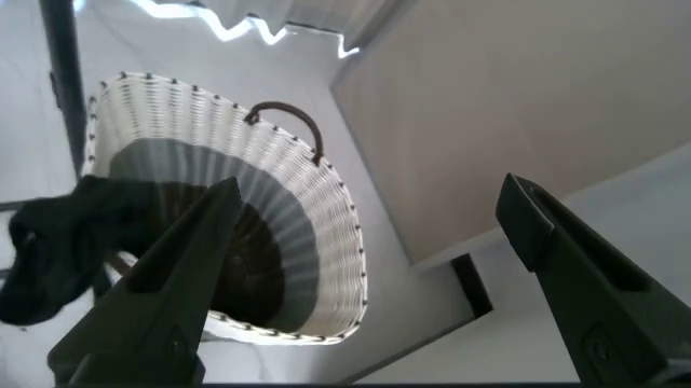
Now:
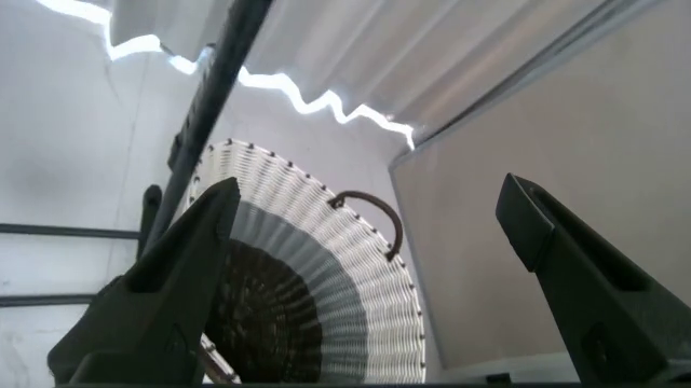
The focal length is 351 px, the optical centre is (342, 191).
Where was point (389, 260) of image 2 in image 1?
[316, 164]
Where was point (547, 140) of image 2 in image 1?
[473, 23]
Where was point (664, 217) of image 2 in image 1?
[582, 77]
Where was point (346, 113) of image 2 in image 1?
[273, 33]
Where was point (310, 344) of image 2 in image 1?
[272, 265]
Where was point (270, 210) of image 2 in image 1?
[196, 143]
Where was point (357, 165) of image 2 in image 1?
[296, 88]
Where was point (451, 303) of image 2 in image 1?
[409, 203]
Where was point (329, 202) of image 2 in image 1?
[246, 119]
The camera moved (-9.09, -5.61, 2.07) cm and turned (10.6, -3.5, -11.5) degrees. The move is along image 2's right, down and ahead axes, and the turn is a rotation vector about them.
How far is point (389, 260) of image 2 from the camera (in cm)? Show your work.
Match in image 1: (316, 164)
Lens distortion: small
With the camera's turn undone = (316, 164) rotated by (-10.6, 3.5, 11.5) degrees = (337, 226)
Disparity in x = 337 - 389 = -52 px
Pixels from centre = 337 - 342 = -5 px
Depth = (focal length * move right - pixels from centre * move ahead) / disparity = (351 * (-9.09) - (-5) * 2.07) / (-52) = (-3190.59 - (-10.35)) / (-52) = -3180.24 / (-52) = 61.2 cm
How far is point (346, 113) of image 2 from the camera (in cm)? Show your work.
Match in image 1: (273, 33)
Lens distortion: small
With the camera's turn undone = (273, 33) rotated by (-10.6, 3.5, 11.5) degrees = (323, 99)
Disparity in x = 323 - 346 = -23 px
Pixels from centre = 323 - 342 = -19 px
Depth = (focal length * move right - pixels from centre * move ahead) / disparity = (351 * (-9.09) - (-19) * 2.07) / (-23) = (-3190.59 - (-39.33)) / (-23) = -3151.26 / (-23) = 137.0 cm
